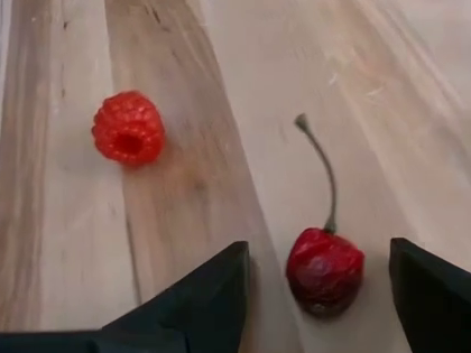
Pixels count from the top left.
Horizontal move in the image needed to bring the raspberry to the cherry: right.
Along the image's vertical axis, the cherry is displaced from the raspberry in this direction: down.
